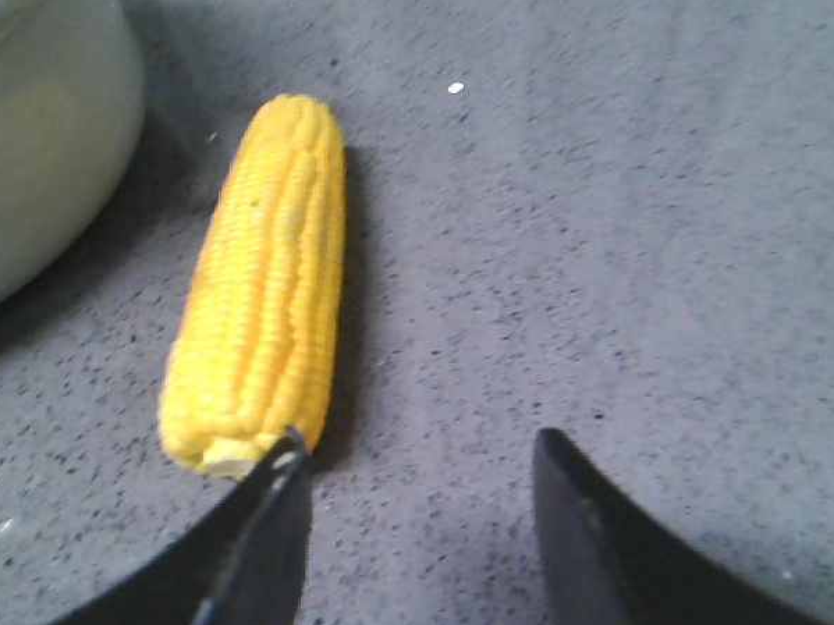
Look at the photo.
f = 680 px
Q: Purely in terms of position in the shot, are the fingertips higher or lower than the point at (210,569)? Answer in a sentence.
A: In the shot, the fingertips appear higher than the point at (210,569).
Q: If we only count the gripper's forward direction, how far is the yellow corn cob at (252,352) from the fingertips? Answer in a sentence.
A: Depth-wise, along the approach, the yellow corn cob lies in front of the fingers by 8.0 centimetres.
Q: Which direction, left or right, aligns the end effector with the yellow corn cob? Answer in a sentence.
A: With the gripper as reference, the yellow corn cob sits to the left.
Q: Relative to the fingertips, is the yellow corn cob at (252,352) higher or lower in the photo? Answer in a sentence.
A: The yellow corn cob at (252,352) is higher in the photo.
